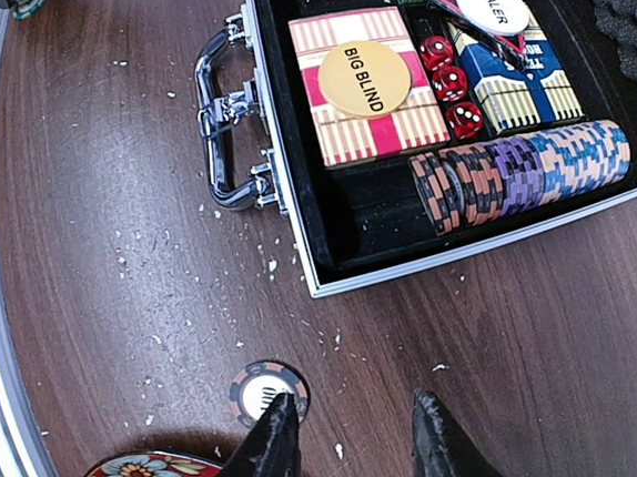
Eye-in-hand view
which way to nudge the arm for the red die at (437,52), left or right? Right.
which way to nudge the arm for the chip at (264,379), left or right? Left.
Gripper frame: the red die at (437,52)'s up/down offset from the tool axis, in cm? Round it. Up 9 centimeters.
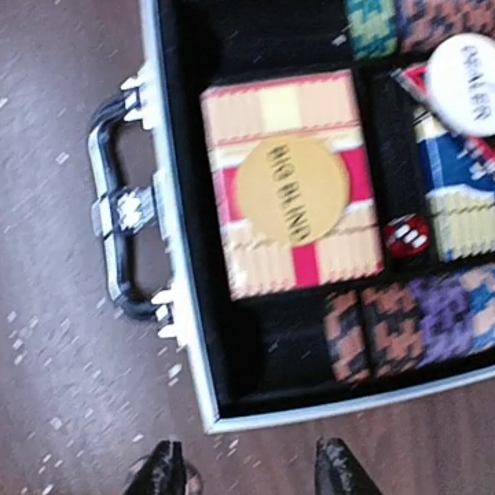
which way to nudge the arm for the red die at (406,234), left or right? Right.
